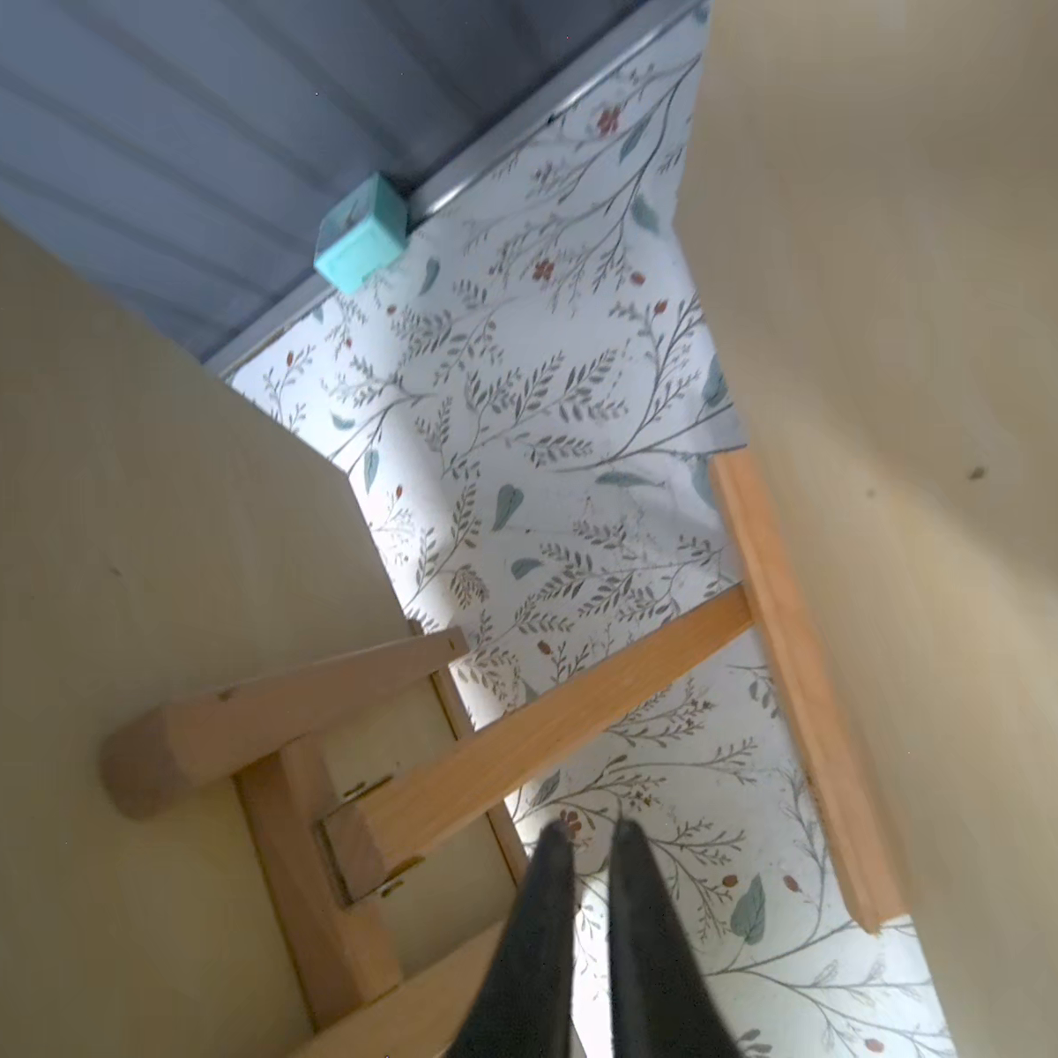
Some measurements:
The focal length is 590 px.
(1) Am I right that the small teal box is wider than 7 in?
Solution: no
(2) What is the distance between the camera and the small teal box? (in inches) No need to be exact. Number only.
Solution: 16
